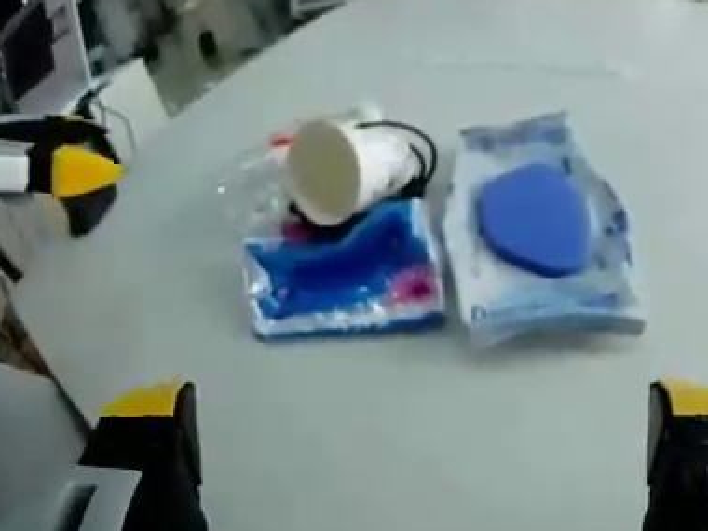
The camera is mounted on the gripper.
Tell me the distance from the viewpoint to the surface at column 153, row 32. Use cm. 370.4 cm
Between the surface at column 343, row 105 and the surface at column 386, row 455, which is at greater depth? the surface at column 343, row 105
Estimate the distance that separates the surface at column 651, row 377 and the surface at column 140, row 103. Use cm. 216.0 cm
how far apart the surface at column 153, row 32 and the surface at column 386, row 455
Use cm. 513.4 cm
